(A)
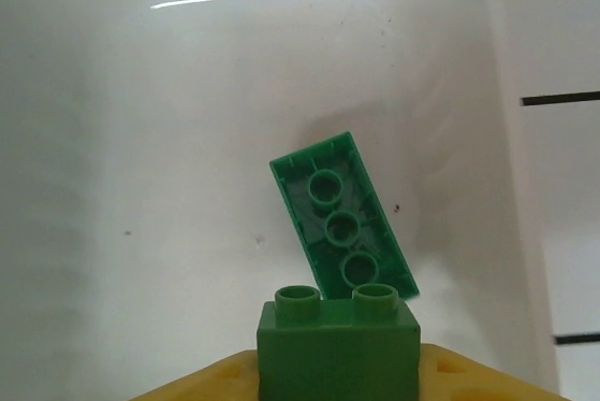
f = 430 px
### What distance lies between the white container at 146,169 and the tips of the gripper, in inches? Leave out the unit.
5.0

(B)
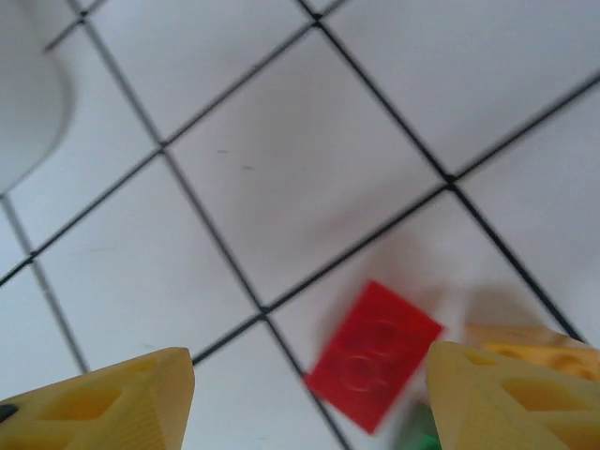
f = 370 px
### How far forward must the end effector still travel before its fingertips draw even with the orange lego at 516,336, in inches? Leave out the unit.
1.2

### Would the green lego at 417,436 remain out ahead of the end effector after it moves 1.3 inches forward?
No.

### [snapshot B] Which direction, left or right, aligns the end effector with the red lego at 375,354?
right

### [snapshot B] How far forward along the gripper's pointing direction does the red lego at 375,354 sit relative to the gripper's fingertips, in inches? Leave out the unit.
1.3

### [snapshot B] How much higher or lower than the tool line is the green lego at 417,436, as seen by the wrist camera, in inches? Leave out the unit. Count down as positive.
2.1

